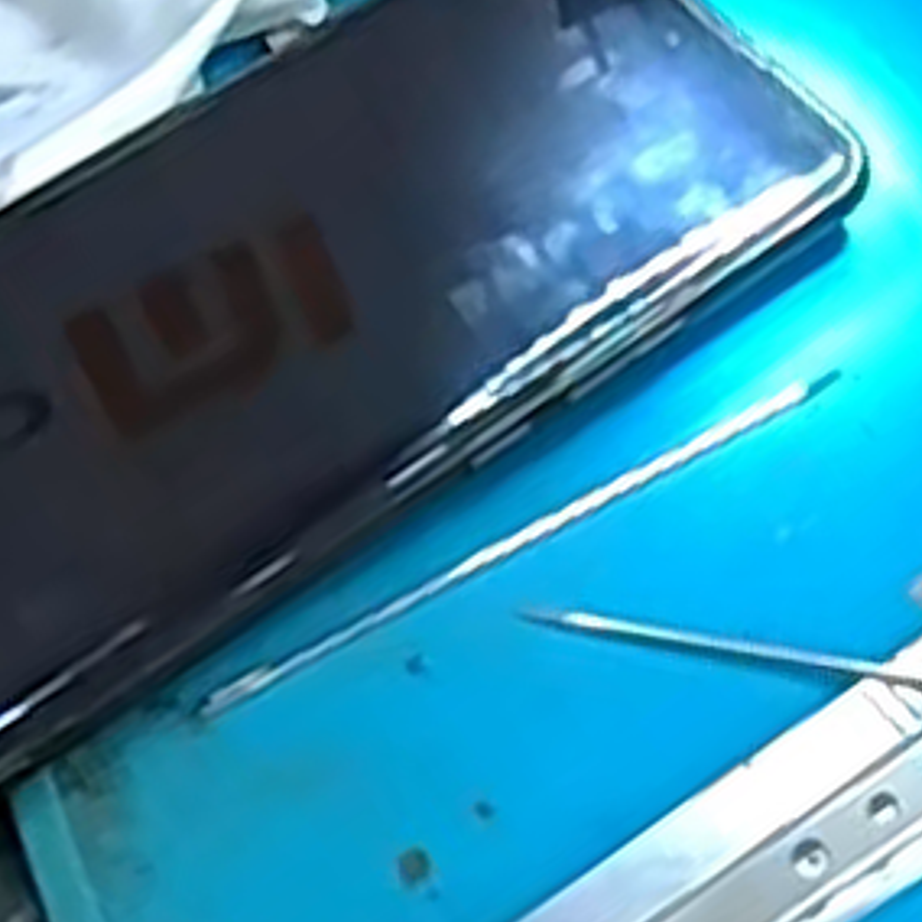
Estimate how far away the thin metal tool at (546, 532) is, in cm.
27.9
